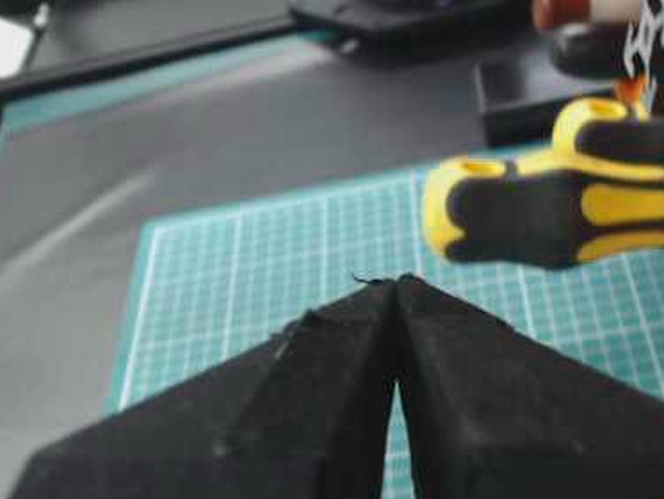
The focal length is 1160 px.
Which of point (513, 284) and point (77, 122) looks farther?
point (77, 122)

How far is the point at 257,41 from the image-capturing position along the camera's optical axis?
2.483 ft

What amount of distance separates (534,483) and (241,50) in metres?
0.700

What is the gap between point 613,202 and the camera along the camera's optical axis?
0.941 ft

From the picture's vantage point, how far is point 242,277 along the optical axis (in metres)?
0.585

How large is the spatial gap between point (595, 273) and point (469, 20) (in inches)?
8.82

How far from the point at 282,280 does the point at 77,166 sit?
0.191 metres

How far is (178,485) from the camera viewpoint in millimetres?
76

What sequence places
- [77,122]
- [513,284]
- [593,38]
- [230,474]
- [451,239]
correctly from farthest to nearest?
[77,122] > [513,284] > [593,38] > [451,239] > [230,474]

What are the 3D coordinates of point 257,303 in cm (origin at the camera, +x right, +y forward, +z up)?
(-3.7, 56.8, -2.7)

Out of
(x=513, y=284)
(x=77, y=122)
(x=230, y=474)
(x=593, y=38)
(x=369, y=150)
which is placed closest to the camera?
(x=230, y=474)

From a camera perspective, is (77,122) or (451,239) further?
(77,122)

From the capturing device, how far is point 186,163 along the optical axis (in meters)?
0.676

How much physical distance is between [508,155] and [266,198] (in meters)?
0.133

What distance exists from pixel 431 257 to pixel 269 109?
0.182 m

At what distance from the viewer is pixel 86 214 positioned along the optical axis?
0.663 m

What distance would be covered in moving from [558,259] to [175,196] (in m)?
0.393

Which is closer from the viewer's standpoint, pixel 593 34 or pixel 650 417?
pixel 650 417

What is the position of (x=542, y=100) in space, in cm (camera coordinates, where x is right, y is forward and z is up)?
(10.8, 59.4, 7.7)

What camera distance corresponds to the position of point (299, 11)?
2.400ft

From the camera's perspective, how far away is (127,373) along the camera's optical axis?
555 mm

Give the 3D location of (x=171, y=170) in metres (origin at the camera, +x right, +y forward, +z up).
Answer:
(-0.093, 0.675, 0.046)

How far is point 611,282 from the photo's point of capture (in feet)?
1.704
